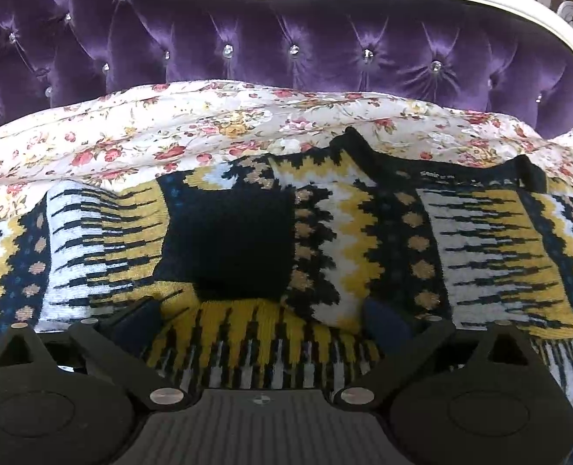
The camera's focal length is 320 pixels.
How far does the camera sit from point (413, 249)?
=> 156 mm
How far does the camera sit from point (362, 29)?
=> 341 mm
How far does the camera sit from point (12, 46)?
=> 288 mm
